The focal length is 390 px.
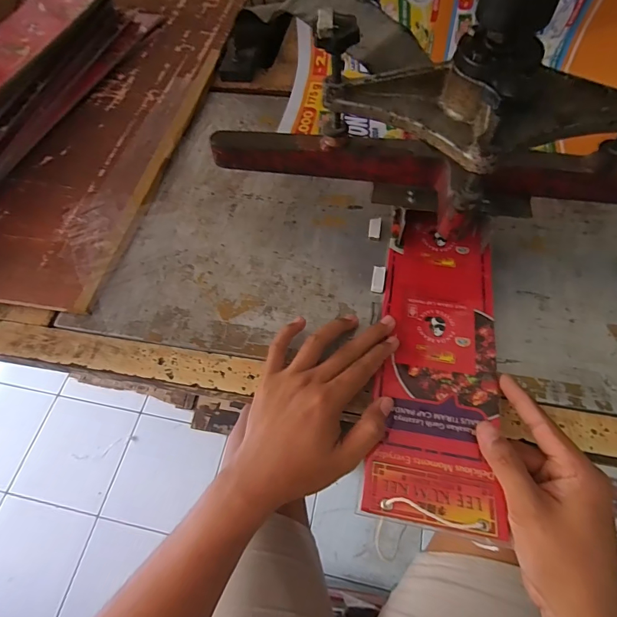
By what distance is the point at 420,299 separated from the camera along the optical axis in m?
0.379

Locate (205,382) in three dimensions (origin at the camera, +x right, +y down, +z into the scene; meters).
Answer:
(-0.095, 0.068, 0.357)

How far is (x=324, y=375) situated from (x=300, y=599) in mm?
340

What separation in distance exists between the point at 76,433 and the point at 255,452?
3.844 feet

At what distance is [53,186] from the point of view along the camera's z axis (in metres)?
0.476

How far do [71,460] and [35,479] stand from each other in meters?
0.113

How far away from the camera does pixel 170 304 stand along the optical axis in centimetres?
39.2

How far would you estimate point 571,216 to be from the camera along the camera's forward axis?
42.5cm

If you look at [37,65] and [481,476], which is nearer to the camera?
[481,476]

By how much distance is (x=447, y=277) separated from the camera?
0.393 m

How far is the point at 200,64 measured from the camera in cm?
58.9

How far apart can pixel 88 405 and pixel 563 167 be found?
1396 mm

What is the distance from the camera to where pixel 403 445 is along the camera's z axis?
31.1 centimetres

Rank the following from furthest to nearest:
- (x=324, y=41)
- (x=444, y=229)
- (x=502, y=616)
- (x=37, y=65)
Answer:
1. (x=37, y=65)
2. (x=502, y=616)
3. (x=444, y=229)
4. (x=324, y=41)

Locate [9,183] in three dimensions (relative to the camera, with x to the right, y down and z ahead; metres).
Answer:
(-0.367, -0.153, 0.474)

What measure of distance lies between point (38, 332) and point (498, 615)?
1.801ft

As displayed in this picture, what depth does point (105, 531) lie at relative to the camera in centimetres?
112.5

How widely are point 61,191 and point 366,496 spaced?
479 millimetres

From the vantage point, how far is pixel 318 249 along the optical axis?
41.9cm

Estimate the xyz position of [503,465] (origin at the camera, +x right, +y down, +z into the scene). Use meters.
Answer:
(0.144, 0.116, 0.285)

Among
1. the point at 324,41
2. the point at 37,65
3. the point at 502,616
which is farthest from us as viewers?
the point at 37,65

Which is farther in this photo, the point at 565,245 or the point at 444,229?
the point at 565,245

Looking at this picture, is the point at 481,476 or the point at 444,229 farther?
the point at 444,229
